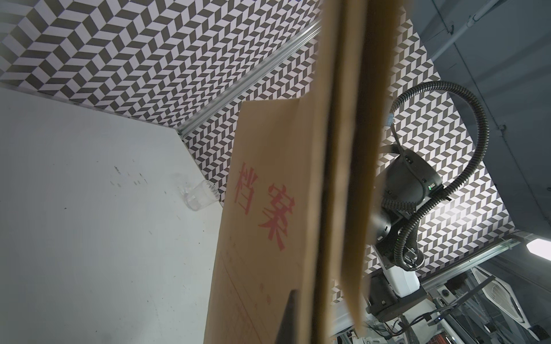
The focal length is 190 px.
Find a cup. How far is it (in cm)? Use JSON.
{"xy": [203, 195], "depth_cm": 59.6}
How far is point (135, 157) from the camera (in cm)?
51.5
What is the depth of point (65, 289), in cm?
28.5
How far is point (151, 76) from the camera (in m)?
0.502
